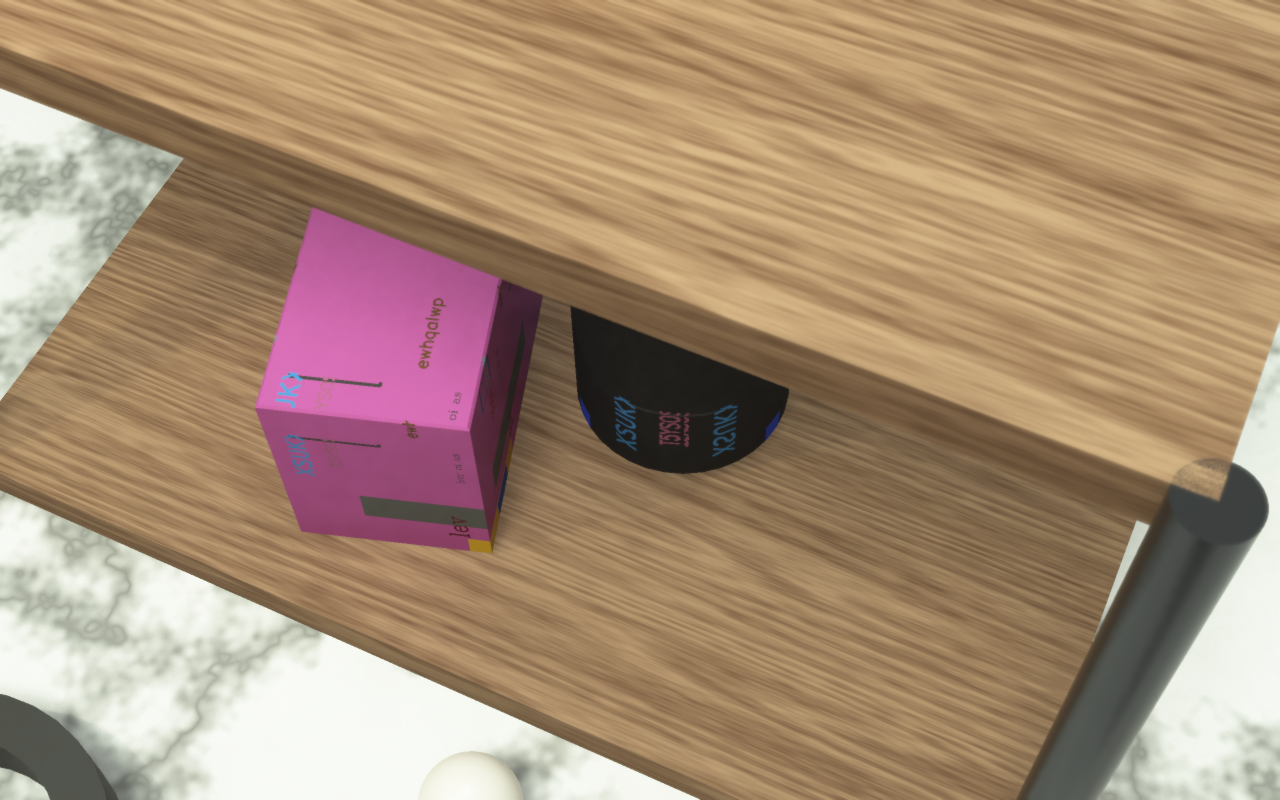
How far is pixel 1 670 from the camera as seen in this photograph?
559 millimetres

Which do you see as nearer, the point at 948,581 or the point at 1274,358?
the point at 948,581

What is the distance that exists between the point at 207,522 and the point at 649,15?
0.912 ft

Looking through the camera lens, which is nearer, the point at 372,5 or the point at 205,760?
the point at 372,5

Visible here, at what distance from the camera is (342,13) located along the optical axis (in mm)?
357

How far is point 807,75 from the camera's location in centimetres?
34.7

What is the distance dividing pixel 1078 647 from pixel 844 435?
9.9cm

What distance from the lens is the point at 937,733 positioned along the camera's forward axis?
20.81 inches

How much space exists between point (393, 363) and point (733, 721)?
0.144 metres

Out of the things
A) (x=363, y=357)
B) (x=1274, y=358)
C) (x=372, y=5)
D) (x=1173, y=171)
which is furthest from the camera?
(x=1274, y=358)

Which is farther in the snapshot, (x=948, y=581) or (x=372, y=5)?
(x=948, y=581)

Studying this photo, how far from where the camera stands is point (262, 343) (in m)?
0.603

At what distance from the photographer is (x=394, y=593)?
1.819ft

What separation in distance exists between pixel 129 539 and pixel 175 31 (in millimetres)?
258

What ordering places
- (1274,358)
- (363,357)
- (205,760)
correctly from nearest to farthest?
(363,357)
(205,760)
(1274,358)

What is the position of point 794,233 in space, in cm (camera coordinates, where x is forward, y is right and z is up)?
(32.7, 2.8, 3.0)

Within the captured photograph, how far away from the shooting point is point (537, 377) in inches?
23.42

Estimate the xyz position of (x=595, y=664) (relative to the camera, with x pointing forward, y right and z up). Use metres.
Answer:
(0.541, -0.013, -0.079)

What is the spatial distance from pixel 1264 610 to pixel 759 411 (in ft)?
0.559

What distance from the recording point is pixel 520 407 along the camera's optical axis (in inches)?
23.10

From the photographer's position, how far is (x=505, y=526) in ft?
1.857

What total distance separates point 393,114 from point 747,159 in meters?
0.068

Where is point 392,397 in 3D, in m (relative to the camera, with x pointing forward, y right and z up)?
(0.502, -0.069, 0.001)
